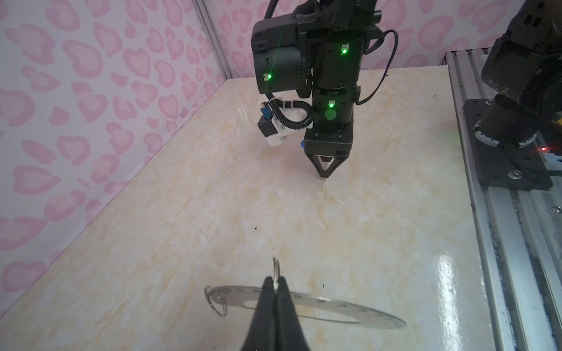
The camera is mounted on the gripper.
Give me the range from the camera to the surface at (237, 240). Answer in inches. Digits only.
13.3
I want to know how far the surface at (151, 335) is from the camera. Answer in inches. Digits only.
11.0
Tell me the distance from the camera to the surface at (460, 323). Answer in inches. Digits only.
8.3
Report the depth value at the surface at (450, 90). Answer in inches. Digits only.
17.1
